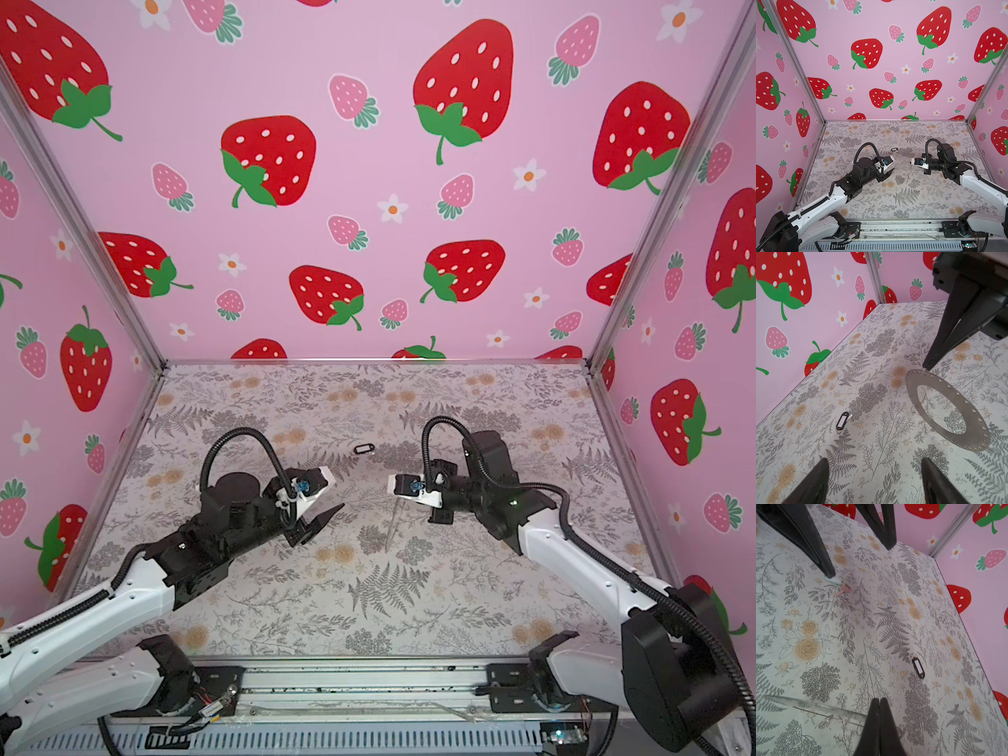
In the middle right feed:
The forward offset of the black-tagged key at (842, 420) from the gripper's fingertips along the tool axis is 0.225 m.
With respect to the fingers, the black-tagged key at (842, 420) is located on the left.
